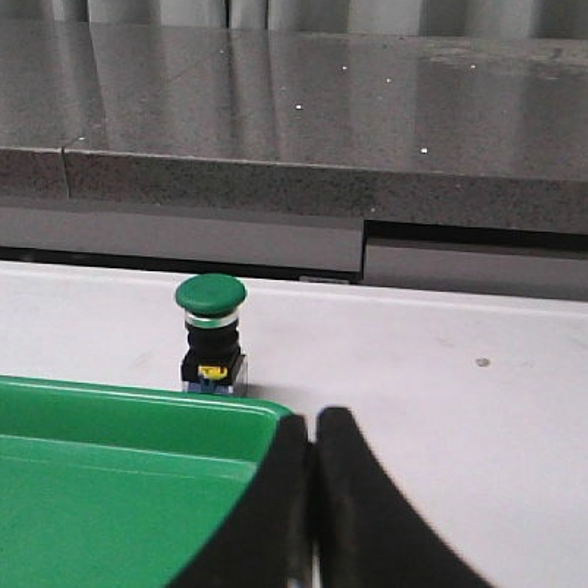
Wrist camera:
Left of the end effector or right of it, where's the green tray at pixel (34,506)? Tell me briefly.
The green tray at pixel (34,506)? left.
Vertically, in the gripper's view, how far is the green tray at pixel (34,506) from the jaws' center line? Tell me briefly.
I'd say 15.9 cm down.
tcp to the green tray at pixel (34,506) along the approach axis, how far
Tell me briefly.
Estimated 18.9 cm.
